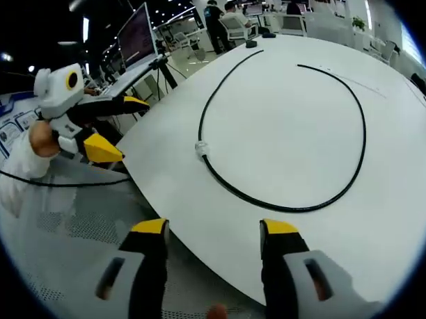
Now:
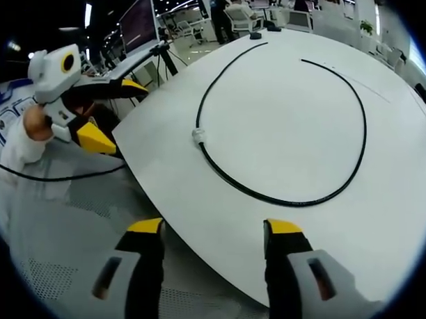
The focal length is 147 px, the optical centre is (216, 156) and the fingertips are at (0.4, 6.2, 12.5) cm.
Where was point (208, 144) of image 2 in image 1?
[211, 157]
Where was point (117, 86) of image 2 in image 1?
[119, 102]
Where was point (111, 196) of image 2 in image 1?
[117, 209]
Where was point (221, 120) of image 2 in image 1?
[222, 132]
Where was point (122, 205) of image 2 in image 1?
[128, 219]
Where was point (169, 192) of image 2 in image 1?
[174, 204]
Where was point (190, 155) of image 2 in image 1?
[194, 168]
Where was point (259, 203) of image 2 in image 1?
[261, 210]
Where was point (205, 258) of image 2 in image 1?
[210, 265]
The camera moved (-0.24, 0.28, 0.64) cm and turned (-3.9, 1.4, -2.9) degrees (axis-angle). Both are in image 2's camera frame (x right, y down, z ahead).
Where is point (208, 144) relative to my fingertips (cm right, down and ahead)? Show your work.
In image 1: (211, 157)
Lens distortion: small
Without the rotation = (211, 157) rotated by (3.9, -1.4, 2.9) degrees = (208, 147)
Parallax in y = 147 - 144 = 3 px, too small to triangulate
Depth ≈ 25.7 cm
Right of the camera = (x - centre x) · depth / focal length = (208 - 216) · 25.7 / 147 = -1.4 cm
Down from the camera = (y - centre y) · depth / focal length = (144 - 156) · 25.7 / 147 = -2.1 cm
From the fingertips = (right, down, depth) - fingertips = (-1.4, -2.1, 25.7) - (0.4, 6.2, 12.5) = (-1.8, -8.3, 13.2) cm
Between the fingers? no
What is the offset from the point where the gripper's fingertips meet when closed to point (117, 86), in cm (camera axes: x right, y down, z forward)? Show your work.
In image 1: (119, 102)
Lens distortion: too large to triangulate
Depth ≈ 17.4 cm
Right of the camera ≈ -15.6 cm
Down from the camera ≈ -11.1 cm
From the fingertips = (right, down, depth) - fingertips = (-15.6, -11.1, 17.4) - (0.4, 6.2, 12.5) = (-16.0, -17.3, 4.9) cm
Between the fingers? no
